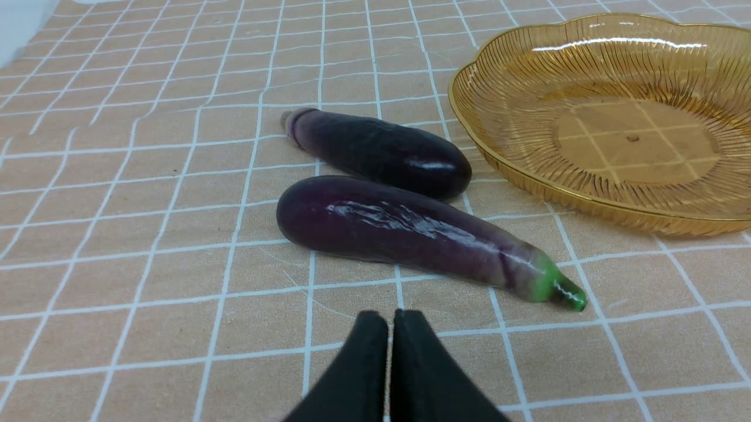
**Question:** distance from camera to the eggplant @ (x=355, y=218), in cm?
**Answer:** 27.7cm.

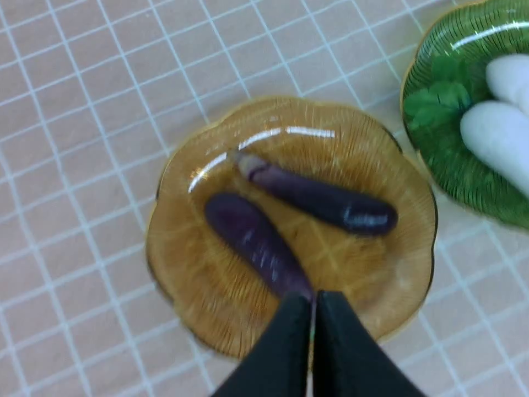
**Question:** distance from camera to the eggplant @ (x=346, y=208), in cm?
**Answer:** 41.4cm.

